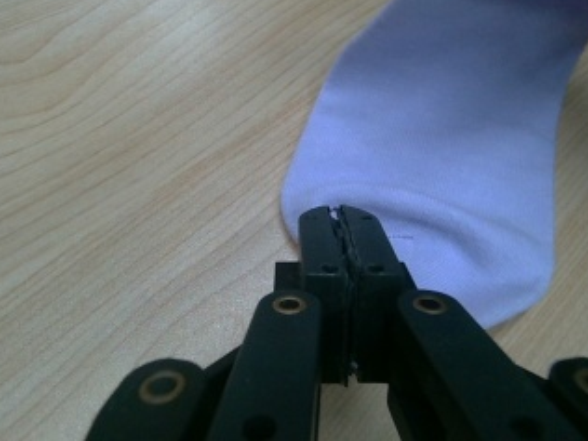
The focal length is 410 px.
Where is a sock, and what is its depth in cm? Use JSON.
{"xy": [427, 146], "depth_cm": 12.3}
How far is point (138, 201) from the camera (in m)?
0.119
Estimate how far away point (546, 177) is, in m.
0.134
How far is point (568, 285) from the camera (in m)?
0.119
